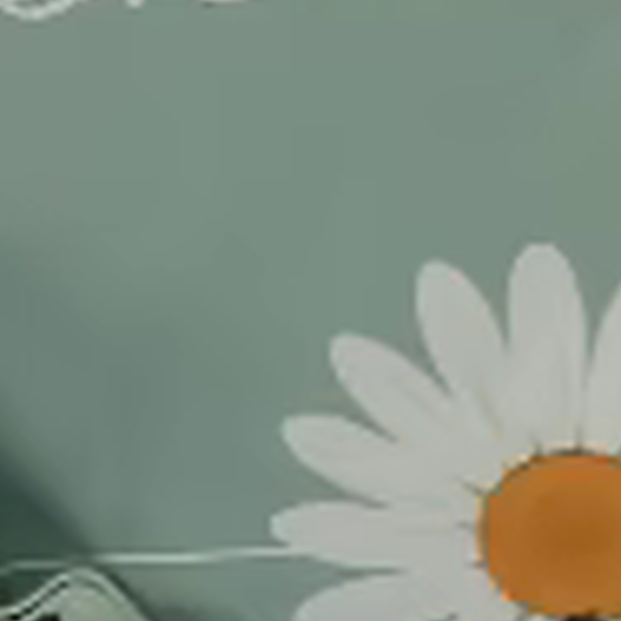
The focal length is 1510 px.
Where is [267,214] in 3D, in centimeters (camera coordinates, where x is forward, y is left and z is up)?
(28.5, 0.8, 1.8)

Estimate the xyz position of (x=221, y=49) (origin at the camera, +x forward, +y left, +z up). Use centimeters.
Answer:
(27.7, 1.6, 4.7)

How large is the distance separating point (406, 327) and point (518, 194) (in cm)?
3.3

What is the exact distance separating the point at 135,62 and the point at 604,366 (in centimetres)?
10.4

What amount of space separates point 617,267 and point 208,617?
111 mm

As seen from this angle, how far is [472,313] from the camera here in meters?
0.286

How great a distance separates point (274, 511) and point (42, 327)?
0.059 meters

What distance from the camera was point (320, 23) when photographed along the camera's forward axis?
0.897 feet

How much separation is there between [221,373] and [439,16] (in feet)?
0.262

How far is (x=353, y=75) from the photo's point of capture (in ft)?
0.905

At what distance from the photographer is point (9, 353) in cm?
30.0

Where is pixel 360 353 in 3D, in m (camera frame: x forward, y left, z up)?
(0.291, -0.010, -0.008)

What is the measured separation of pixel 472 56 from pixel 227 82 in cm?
4.4

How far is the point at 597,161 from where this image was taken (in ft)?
0.904

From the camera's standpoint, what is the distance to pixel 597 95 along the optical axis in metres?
0.272

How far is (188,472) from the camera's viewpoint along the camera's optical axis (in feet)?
0.995

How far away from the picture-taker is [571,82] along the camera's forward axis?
0.893 feet

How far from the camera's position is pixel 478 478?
0.295 m
